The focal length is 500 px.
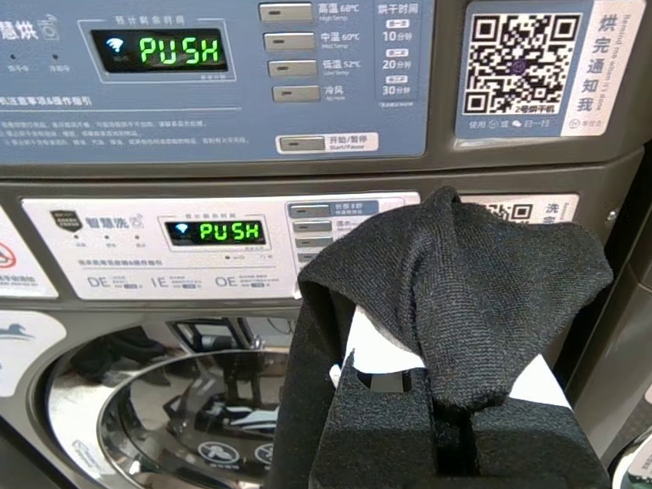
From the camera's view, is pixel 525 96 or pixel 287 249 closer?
pixel 525 96

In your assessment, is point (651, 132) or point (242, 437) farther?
point (242, 437)

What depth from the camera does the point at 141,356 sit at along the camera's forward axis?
1.684ft

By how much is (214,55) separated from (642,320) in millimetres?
418

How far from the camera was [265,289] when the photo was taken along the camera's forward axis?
1.356 ft

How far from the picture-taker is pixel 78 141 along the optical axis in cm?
32.8

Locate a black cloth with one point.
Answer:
[460, 293]

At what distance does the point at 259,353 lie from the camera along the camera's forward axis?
499 mm

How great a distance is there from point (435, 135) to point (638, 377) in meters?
0.359

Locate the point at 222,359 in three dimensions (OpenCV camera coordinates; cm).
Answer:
(-10.3, 11.5, 51.3)

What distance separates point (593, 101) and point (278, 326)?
0.308 meters

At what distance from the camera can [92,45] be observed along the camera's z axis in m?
0.285

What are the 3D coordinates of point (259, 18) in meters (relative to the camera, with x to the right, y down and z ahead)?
(-0.034, -0.117, 0.267)

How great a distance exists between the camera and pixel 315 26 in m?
0.268

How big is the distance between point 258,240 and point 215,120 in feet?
0.328

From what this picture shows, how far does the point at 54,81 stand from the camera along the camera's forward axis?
0.992 ft

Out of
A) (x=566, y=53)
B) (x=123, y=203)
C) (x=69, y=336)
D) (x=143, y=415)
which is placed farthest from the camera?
(x=143, y=415)

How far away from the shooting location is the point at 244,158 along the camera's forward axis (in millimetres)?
327
